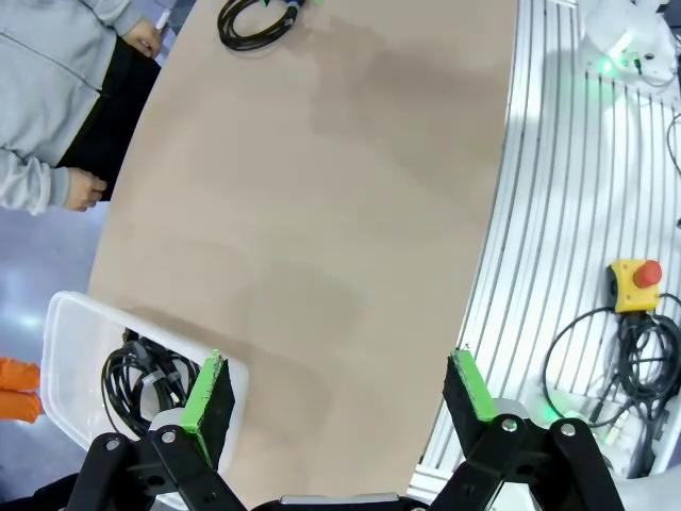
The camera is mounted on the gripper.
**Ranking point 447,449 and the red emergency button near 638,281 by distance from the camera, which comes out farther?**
Point 447,449

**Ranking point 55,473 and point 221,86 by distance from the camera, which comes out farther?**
Point 55,473

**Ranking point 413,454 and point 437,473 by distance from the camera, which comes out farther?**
Point 437,473

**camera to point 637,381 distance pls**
~18.6 inches

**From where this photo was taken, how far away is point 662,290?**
~19.8 inches

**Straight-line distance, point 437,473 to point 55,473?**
~99.3 inches

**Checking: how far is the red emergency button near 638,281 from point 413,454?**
~16.2 inches

